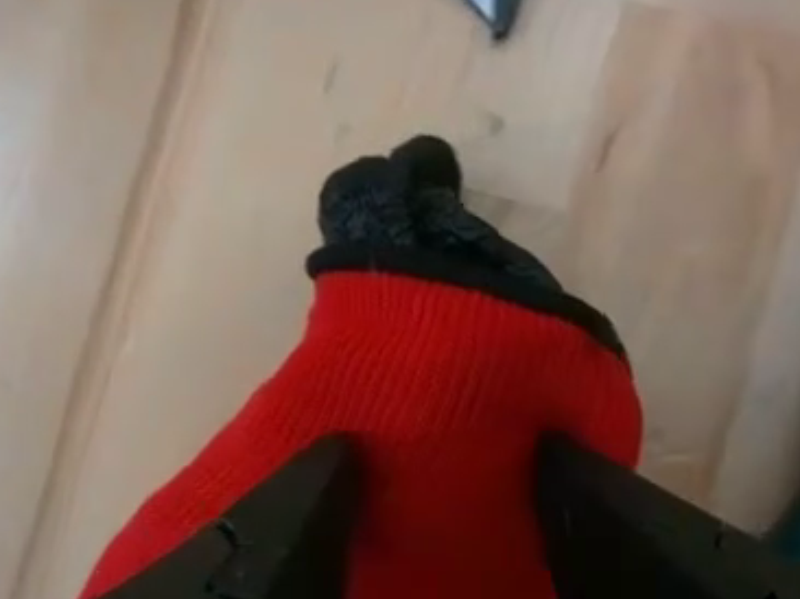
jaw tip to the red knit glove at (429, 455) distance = 1 cm
